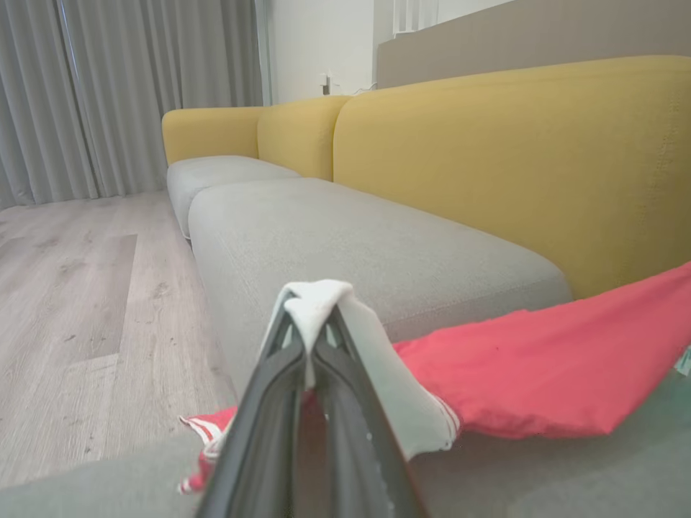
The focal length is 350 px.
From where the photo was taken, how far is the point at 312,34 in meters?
2.176

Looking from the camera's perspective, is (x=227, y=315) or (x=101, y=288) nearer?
(x=227, y=315)

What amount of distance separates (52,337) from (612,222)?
1.396 m

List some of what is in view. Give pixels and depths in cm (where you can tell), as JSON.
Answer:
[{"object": "garment", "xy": [551, 367]}, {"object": "yellow backrest", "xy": [537, 159], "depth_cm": 71.8}, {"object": "grey seat cushions", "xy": [349, 244], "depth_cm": 63.4}, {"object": "grey sofa seat", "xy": [566, 475], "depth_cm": 21.0}]

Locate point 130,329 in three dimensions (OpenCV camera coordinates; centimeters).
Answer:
(-66.4, 21.7, 101.2)

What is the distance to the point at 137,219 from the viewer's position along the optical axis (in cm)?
217.6

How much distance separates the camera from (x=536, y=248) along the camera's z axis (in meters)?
0.737

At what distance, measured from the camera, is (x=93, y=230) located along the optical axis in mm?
1958

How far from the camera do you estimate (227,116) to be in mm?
2384

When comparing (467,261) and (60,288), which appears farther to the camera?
(60,288)

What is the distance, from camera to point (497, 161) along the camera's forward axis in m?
0.797

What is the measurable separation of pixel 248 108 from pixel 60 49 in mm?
1603

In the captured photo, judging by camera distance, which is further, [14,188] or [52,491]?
[14,188]

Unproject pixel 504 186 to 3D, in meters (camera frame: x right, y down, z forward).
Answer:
(0.336, -0.153, 0.787)

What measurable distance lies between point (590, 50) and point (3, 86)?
361.9 cm

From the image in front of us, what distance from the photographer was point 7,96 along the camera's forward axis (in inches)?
94.00

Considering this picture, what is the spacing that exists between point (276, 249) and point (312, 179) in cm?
79.2

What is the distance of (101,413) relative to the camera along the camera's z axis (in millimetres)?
701
